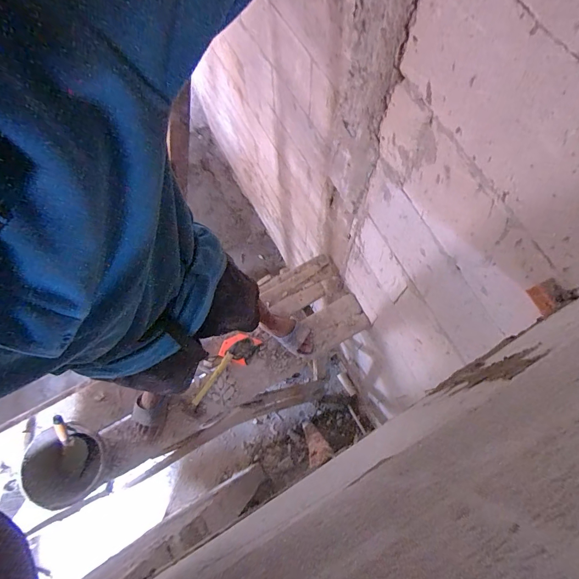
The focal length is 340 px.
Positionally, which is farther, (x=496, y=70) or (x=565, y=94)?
(x=496, y=70)

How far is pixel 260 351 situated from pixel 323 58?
1024 mm

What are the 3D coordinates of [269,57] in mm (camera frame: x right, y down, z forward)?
(-65, -842, 1308)

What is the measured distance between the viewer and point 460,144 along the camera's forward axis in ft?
1.937

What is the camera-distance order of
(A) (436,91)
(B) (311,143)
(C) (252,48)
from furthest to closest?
(C) (252,48) → (B) (311,143) → (A) (436,91)

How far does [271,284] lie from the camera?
154.4cm

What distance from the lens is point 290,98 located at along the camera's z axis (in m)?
1.308

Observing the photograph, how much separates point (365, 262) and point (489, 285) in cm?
58.8

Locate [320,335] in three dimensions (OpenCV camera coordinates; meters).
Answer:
(0.136, 0.200, 1.444)

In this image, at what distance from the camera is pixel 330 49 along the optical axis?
894mm

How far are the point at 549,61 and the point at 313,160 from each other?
97.9 centimetres

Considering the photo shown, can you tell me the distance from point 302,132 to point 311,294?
25.60 inches

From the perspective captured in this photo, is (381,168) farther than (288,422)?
No

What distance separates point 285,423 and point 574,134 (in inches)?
95.84

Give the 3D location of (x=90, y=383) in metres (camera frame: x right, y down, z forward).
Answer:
(-0.794, 0.384, 1.413)

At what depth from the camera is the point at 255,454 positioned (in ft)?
7.958

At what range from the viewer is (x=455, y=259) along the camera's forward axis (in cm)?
73.2

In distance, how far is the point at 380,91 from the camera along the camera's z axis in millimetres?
734

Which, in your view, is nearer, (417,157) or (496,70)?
(496,70)

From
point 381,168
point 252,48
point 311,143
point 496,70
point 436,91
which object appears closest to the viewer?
point 496,70

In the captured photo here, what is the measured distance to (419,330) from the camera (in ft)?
3.447

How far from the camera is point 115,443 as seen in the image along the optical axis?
1312 mm

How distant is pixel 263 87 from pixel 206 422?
1418 millimetres
